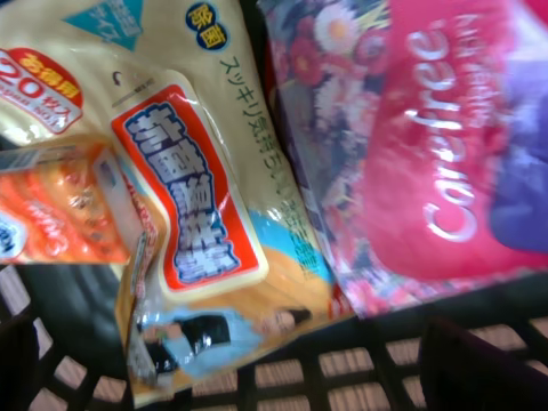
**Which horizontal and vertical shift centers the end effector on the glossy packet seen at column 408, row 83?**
It needs 6.1 cm to the right and 5.5 cm up.

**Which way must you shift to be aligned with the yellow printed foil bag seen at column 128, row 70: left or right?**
Left, no doubt.

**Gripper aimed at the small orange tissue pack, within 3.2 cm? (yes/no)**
no

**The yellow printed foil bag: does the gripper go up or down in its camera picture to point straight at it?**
Up, as the camera sees it.

